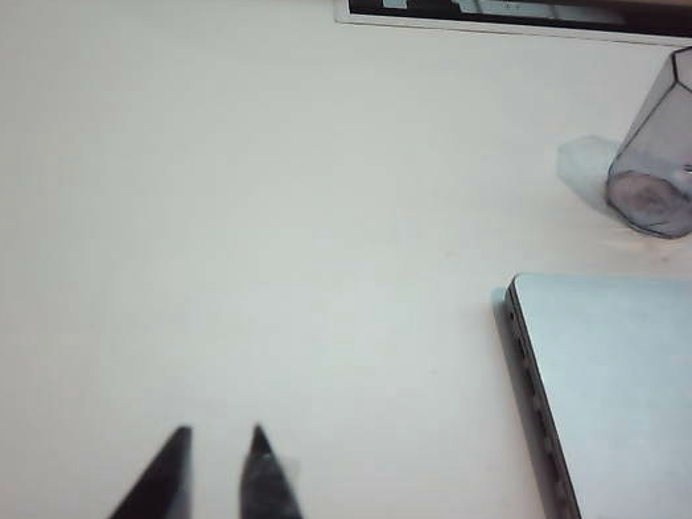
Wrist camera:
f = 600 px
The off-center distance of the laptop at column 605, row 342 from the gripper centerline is eighteen centimetres to the right.
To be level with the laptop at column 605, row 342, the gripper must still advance eighteen centimetres.
